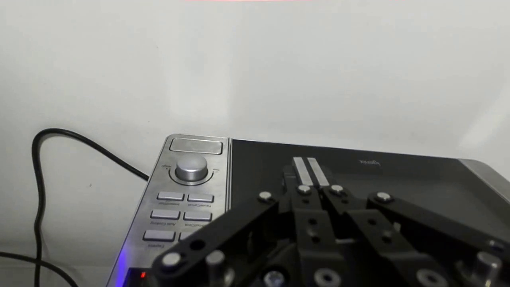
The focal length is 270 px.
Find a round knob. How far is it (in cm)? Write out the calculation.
Pixel: (192, 162)
Edges: (175, 167), (206, 167)
Size in pixels = 206 - 175 = 31 px
Actual size ~ 3.0 cm
Depth = focal length * actual size / size in pixels = 270 * 3.0 / 31 = 26.1 cm
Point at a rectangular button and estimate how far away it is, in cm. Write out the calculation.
Pixel: (156, 235)
Edges: (144, 235), (174, 236)
Size in pixels = sqrt((174 - 144)**2 + (236 - 235)**2) = 30 px
Actual size ~ 2.3 cm
Depth = focal length * actual size / size in pixels = 270 * 2.3 / 30 = 20.7 cm
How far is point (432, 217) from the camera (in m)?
0.105
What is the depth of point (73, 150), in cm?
36.5
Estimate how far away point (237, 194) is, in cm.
26.5
